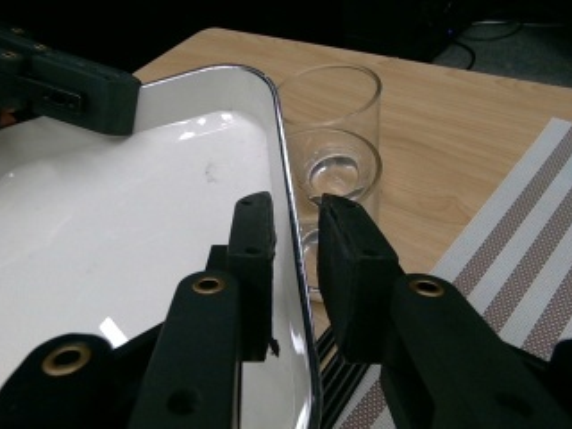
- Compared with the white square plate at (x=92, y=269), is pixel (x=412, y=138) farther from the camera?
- Yes.
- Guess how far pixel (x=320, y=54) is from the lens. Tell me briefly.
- The estimated depth of pixel (x=320, y=54) from the camera is 47.2 centimetres.
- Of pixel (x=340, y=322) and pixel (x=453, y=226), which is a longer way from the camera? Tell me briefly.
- Out of pixel (x=340, y=322) and pixel (x=453, y=226), the one further from the camera is pixel (x=453, y=226).
